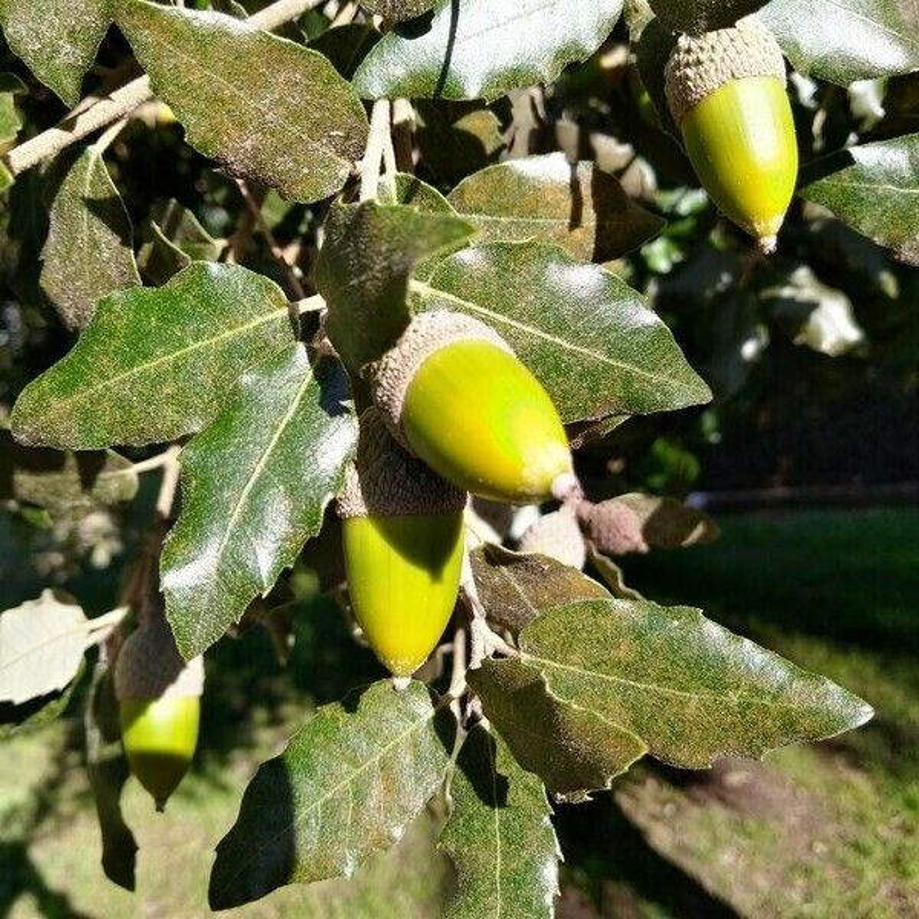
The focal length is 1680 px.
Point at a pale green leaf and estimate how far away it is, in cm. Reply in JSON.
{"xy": [682, 682], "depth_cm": 21.7}
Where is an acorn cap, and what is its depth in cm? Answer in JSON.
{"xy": [417, 354], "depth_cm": 18.9}
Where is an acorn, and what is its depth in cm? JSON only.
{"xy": [398, 549], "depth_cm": 20.2}
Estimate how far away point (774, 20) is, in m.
0.217
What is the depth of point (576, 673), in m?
0.221
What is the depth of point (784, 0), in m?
0.219
